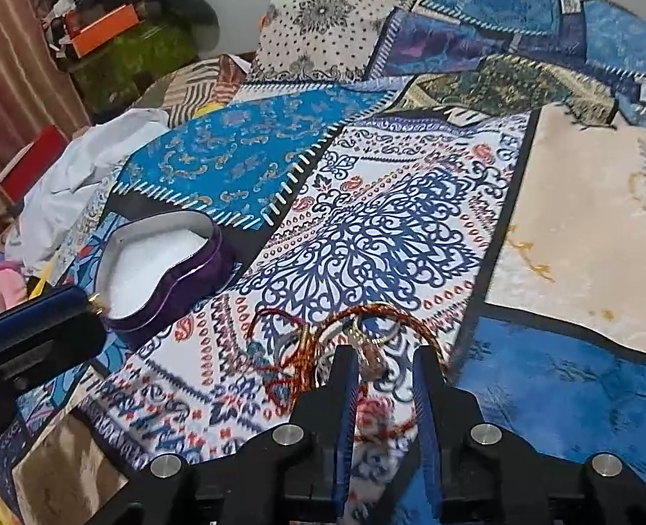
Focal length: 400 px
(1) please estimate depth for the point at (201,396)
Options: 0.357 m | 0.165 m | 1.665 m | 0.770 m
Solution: 0.165 m
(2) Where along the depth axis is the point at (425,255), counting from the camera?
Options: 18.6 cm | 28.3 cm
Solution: 18.6 cm
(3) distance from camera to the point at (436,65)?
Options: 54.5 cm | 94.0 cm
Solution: 54.5 cm
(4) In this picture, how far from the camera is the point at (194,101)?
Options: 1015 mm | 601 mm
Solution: 1015 mm
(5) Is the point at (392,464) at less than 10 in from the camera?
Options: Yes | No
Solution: Yes
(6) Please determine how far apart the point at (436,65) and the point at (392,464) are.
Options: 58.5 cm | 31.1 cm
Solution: 58.5 cm
